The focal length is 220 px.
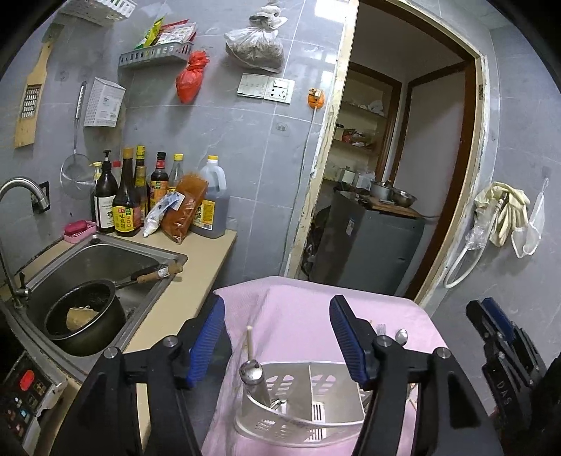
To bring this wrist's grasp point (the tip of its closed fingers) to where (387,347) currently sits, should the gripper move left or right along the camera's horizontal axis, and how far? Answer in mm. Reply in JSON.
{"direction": "right", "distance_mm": 43}

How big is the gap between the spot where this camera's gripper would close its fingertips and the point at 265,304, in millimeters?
292

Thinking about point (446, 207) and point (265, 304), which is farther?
point (446, 207)

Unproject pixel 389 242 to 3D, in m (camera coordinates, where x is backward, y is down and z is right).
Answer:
(-1.167, -0.011, 0.670)

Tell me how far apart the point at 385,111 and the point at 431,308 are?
176.0cm

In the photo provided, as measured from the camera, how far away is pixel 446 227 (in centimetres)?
79.4

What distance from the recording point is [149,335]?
296 mm

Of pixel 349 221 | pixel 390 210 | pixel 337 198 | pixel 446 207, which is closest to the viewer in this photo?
pixel 446 207

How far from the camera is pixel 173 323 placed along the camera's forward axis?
1.103 ft

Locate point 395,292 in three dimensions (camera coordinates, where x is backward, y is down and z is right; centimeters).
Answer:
(-134.7, 33.7, 84.4)

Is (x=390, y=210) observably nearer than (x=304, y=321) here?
No

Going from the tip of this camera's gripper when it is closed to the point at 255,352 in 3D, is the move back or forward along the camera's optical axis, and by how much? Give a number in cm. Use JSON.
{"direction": "forward", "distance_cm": 19.7}

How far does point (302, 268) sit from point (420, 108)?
1.783m

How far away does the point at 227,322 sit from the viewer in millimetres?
445

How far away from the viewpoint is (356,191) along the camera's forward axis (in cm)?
168.6

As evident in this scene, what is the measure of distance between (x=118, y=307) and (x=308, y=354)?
1.309 feet

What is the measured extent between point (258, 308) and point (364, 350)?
0.360 metres

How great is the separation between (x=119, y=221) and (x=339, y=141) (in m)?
1.890

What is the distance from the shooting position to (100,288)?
38.7 cm

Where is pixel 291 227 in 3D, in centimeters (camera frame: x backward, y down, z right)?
(-75.6, -6.2, 5.2)

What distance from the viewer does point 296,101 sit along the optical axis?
573 millimetres

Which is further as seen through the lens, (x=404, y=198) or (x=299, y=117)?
(x=404, y=198)

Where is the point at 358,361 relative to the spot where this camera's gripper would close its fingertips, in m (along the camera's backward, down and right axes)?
(0.061, 0.010, 0.031)

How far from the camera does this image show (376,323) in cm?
45.1

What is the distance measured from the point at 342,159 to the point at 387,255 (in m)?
1.132

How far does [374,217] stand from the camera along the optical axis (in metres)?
1.096

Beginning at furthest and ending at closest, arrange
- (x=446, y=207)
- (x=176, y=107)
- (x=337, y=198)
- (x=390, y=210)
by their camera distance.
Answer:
(x=337, y=198)
(x=390, y=210)
(x=446, y=207)
(x=176, y=107)
